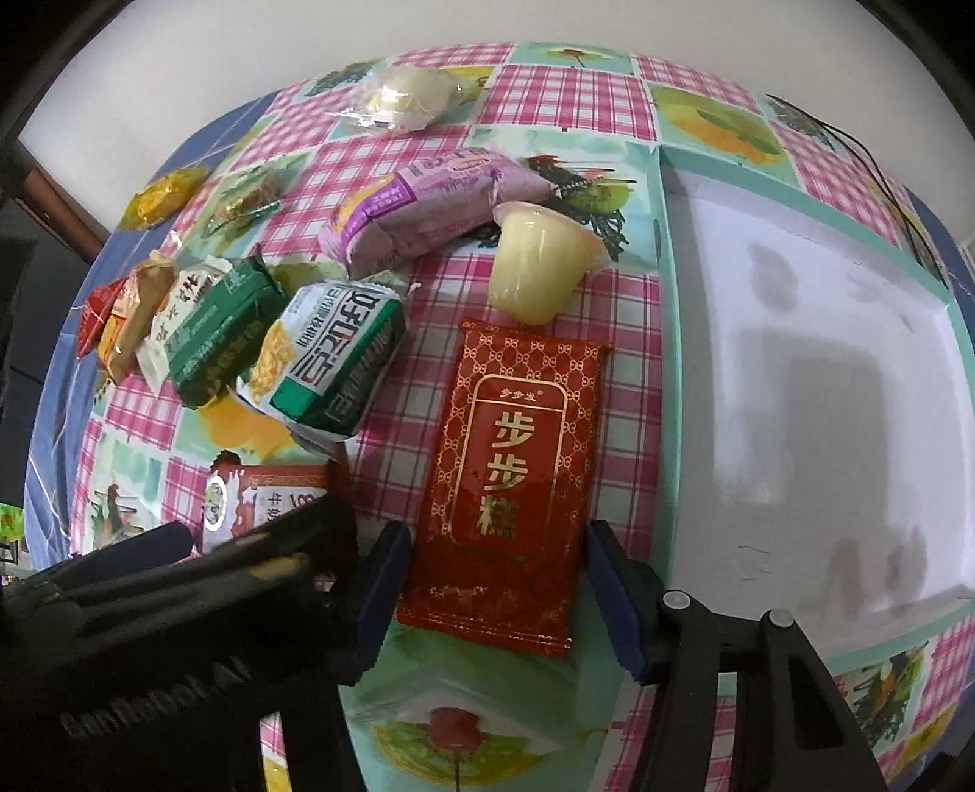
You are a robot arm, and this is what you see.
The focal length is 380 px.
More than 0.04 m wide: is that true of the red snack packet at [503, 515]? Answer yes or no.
Yes
